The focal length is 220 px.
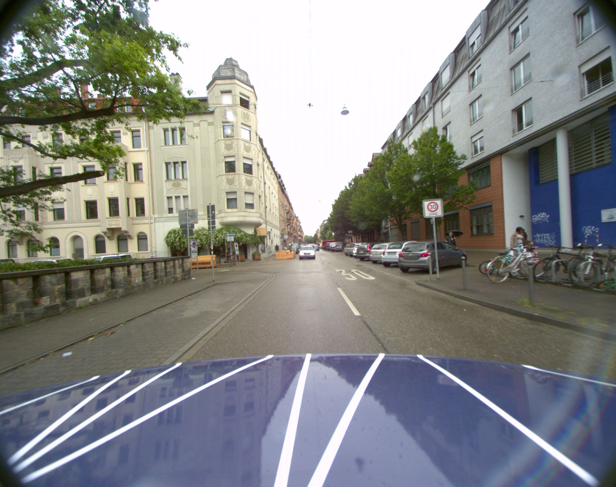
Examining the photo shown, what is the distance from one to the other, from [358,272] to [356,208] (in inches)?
815

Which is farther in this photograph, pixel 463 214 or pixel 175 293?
pixel 463 214

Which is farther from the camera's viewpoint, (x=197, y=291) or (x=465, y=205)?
(x=465, y=205)

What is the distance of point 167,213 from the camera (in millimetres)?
22709

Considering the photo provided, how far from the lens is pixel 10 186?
7.87 m

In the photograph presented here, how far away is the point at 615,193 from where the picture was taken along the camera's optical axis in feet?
33.1

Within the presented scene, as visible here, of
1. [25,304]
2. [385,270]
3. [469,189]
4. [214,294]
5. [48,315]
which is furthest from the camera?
[469,189]

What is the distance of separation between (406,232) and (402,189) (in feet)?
46.7

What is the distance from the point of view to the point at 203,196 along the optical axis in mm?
22546

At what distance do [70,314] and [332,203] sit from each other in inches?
1631

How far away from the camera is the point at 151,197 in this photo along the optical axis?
2259 centimetres

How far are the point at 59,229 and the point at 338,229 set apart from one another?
135ft

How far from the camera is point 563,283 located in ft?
19.6

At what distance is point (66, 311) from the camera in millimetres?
5296

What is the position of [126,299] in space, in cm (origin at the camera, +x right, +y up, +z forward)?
(-592, -173, 701)

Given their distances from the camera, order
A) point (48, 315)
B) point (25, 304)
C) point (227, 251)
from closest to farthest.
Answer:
point (25, 304) < point (48, 315) < point (227, 251)

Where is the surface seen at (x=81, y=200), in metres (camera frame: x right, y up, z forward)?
(-23.79, 4.77, 22.62)

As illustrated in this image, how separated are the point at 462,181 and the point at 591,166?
27.6ft

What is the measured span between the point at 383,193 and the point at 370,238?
27.3 m

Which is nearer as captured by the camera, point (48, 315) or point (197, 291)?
point (48, 315)

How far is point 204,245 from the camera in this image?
21.4 metres

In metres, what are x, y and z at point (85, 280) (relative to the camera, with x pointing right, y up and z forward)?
(-5.96, -0.92, 5.76)

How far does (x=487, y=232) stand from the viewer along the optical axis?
17.2 meters
